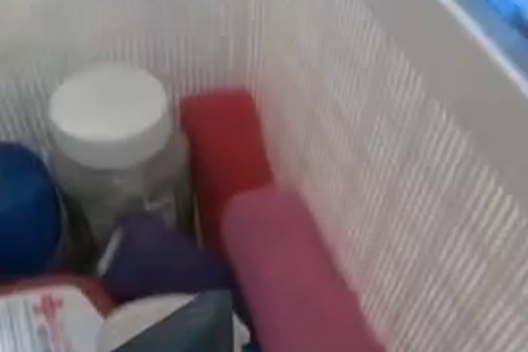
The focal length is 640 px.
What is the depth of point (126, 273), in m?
0.274
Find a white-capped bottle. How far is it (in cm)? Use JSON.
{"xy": [108, 114], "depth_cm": 28.5}
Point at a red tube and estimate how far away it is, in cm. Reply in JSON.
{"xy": [223, 144], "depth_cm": 32.7}
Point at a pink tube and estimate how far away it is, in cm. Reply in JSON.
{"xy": [298, 313], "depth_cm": 26.0}
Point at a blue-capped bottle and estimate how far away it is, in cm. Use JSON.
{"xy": [4, 203], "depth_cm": 27.4}
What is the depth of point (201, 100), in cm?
33.2
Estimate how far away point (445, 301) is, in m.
0.223
